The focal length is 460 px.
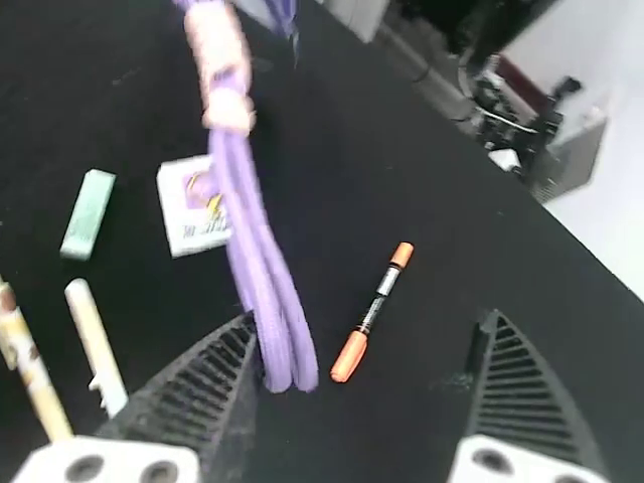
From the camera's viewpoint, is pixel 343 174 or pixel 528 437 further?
pixel 343 174

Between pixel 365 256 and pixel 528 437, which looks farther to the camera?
pixel 365 256

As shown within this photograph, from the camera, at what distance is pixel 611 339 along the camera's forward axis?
45.7 cm

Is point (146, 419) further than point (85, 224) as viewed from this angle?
No

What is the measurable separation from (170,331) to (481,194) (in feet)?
1.04

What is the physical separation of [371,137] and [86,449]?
0.38m

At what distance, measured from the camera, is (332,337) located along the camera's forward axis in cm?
35.1

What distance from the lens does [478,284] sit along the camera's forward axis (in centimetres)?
41.7

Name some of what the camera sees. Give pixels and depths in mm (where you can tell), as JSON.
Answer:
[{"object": "mint-green eraser block", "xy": [89, 211], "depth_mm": 306}, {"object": "black bench", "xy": [423, 151], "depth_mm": 441}, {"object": "black-and-white barrel", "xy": [374, 313], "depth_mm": 362}, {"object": "pink bead", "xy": [225, 67]}]

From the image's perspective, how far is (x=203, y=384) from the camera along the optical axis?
96 mm

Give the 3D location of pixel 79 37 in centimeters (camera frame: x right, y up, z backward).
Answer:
(-17.9, 15.2, -34.7)

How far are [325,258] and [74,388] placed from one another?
19.5 centimetres

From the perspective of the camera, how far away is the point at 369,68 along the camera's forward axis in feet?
1.47

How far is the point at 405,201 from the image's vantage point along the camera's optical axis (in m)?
0.41

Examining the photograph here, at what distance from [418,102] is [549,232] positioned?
7.53 inches

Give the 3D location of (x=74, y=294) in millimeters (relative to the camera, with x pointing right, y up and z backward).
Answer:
(-152, -36, -288)

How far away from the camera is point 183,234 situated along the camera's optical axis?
0.33 meters

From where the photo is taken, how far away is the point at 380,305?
1.204ft
